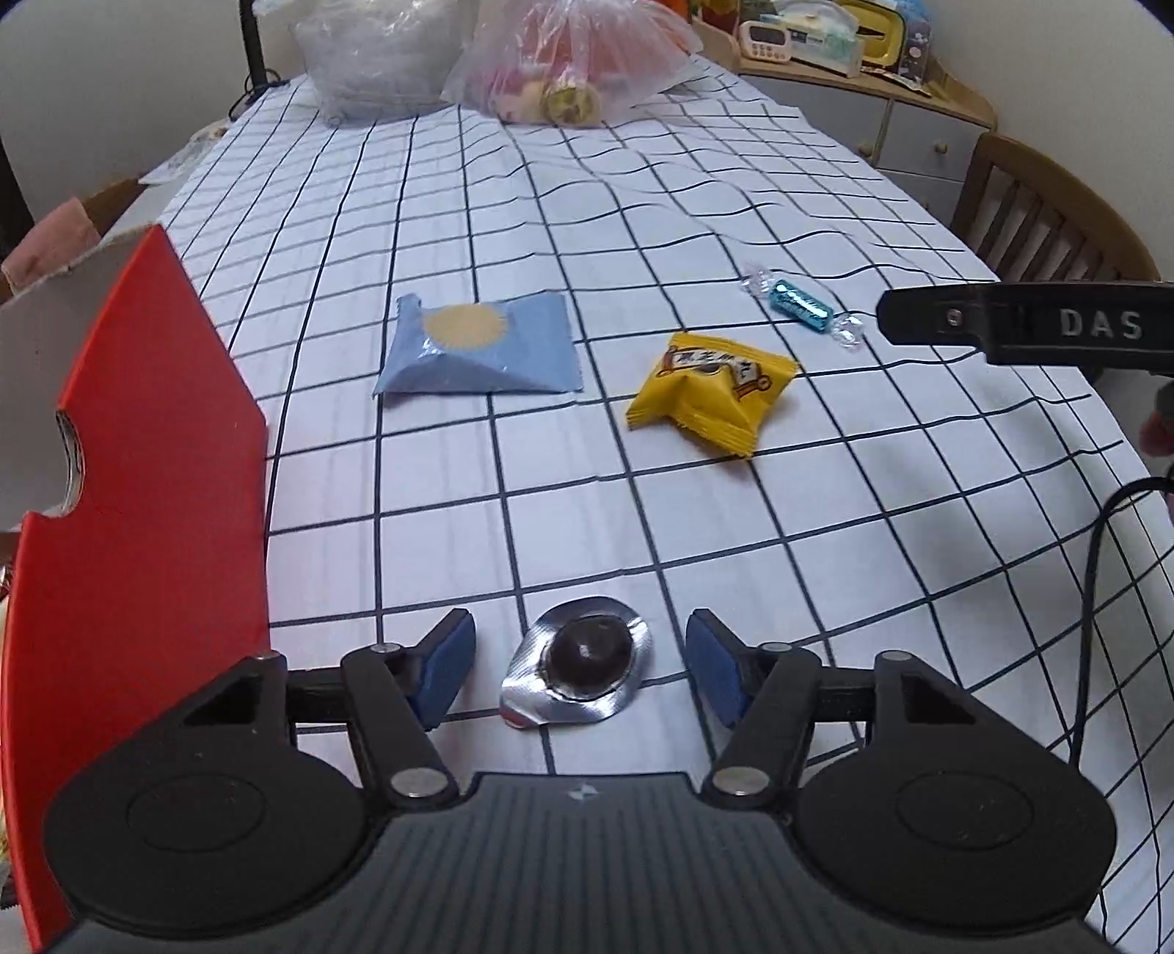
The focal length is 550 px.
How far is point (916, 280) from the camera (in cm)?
27.9
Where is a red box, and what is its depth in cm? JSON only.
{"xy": [139, 470], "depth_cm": 10.8}
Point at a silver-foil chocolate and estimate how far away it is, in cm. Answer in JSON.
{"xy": [579, 664], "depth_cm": 15.5}
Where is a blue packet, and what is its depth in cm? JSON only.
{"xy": [481, 357], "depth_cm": 21.8}
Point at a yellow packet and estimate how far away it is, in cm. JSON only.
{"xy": [715, 388], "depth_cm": 19.2}
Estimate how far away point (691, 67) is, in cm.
38.0
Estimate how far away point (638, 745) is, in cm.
14.7
